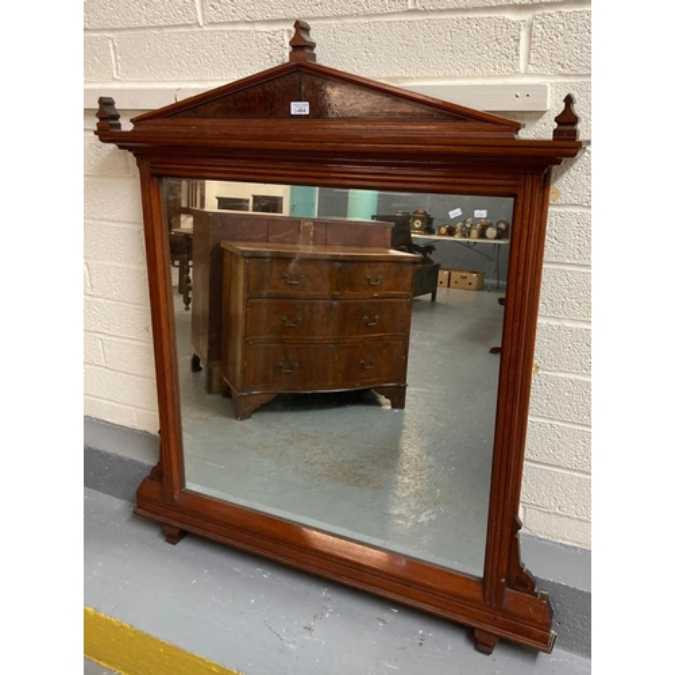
the mirror glass breadth (m) = 0.8
the mirror glass camera distance (m) = 2.2
object length the frame base plinth seen at (353, 567) (m) = 1.0
the triangular pediment span (m) = 0.8
the mahogany mirror actual length (m) = 1.5
